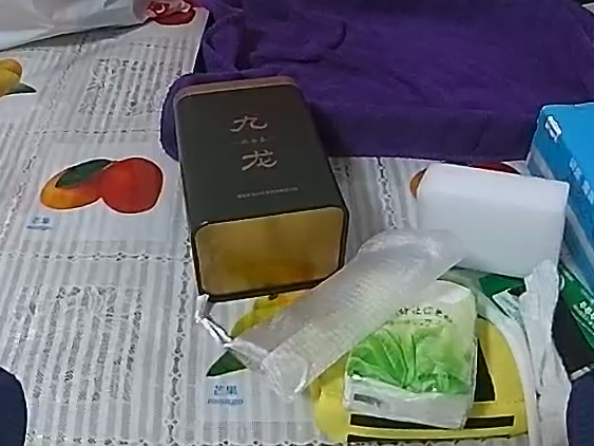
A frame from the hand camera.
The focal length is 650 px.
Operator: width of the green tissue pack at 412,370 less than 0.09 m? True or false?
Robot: True
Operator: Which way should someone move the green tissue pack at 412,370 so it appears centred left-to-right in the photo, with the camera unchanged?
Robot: Left
